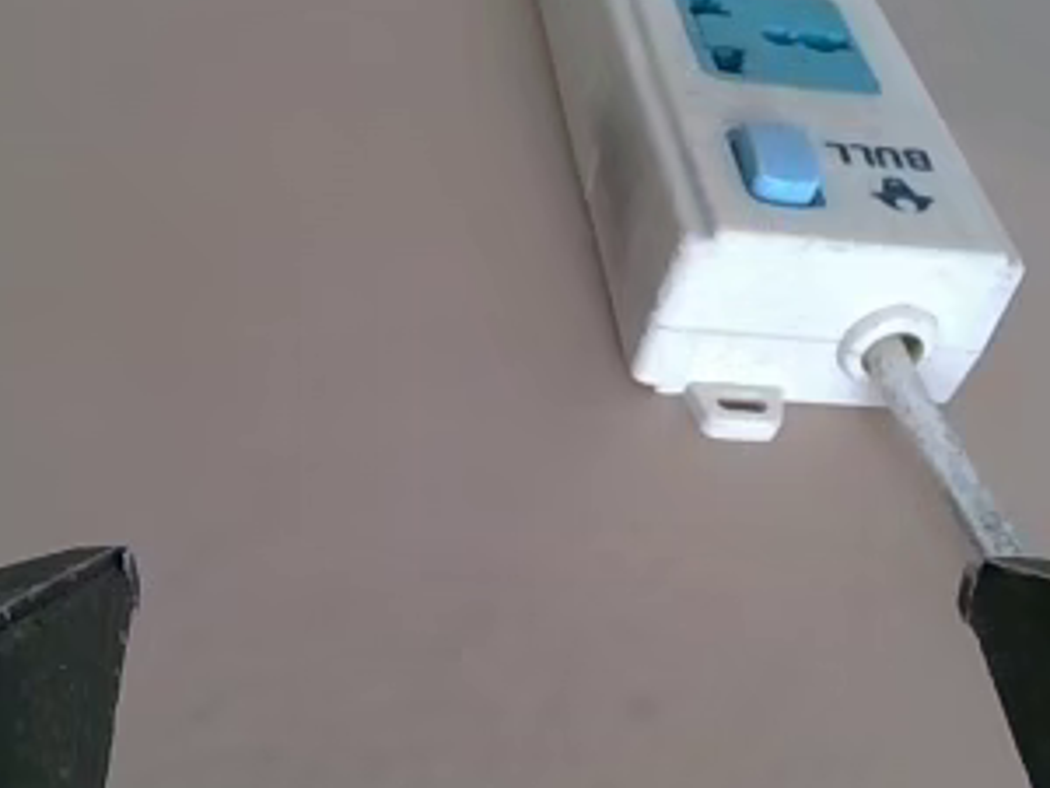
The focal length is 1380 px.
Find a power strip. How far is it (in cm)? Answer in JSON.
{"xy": [785, 201], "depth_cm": 23.0}
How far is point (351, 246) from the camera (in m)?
0.261
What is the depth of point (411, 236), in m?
0.267
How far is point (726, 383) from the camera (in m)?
0.248
